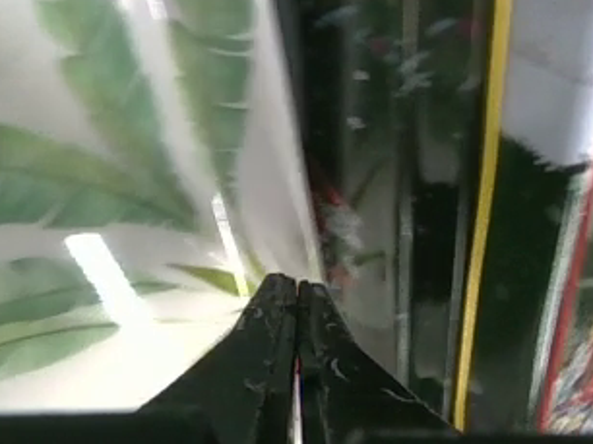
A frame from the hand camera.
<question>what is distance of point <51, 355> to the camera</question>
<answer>Estimated at 14.6 cm.</answer>
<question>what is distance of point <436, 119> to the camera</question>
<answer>Estimated at 10.3 cm.</answer>
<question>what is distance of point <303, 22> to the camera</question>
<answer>Estimated at 11.0 cm.</answer>
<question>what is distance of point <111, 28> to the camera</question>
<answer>Estimated at 11.8 cm.</answer>
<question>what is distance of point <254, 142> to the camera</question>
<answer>Estimated at 13.7 cm.</answer>
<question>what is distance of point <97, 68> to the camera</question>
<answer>Estimated at 12.0 cm.</answer>
